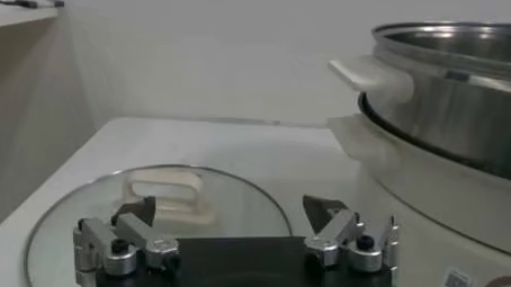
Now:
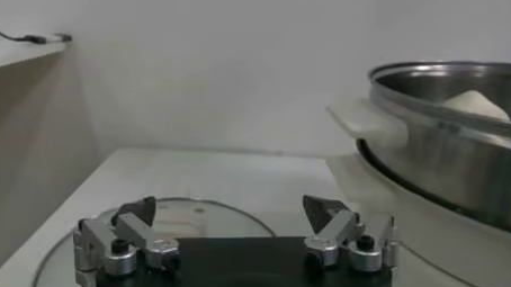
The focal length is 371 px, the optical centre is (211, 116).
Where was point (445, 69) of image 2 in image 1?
[450, 30]
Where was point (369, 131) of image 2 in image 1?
[373, 83]
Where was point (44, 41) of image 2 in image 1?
[35, 5]
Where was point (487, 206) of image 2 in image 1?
[494, 156]
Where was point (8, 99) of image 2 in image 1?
[0, 68]
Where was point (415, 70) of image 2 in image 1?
[420, 31]
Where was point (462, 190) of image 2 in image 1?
[468, 142]
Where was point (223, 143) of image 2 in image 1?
[220, 113]
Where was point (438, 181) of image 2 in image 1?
[443, 134]
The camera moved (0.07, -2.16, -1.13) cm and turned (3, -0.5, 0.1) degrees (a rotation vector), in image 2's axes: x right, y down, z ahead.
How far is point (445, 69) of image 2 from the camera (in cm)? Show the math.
In image 1: (450, 30)
Lens distortion: small
With the camera's turn undone = (450, 30) rotated by (-3, 0.5, -0.1) degrees = (452, 49)
Parallax in y = 49 - 69 = -20 px
Pixels from centre = 49 - 116 = -67 px
Depth = (focal length * move down - pixels from centre * move ahead) / parallax = (371 * (-2.16) - (-67) * (-1.13)) / (-20) = (-801.36 - 75.71) / (-20) = -877.07 / (-20) = 43.9 cm
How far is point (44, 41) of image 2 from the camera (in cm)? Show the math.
In image 1: (35, 5)
Lens distortion: small
With the camera's turn undone = (35, 5) rotated by (-3, 0.5, -0.1) degrees = (41, 27)
Parallax in y = 27 - 41 = -14 px
Pixels from centre = 27 - 116 = -89 px
Depth = (focal length * move down - pixels from centre * move ahead) / parallax = (371 * (-2.16) - (-89) * (-1.13)) / (-14) = (-801.36 - 100.57) / (-14) = -901.93 / (-14) = 64.4 cm
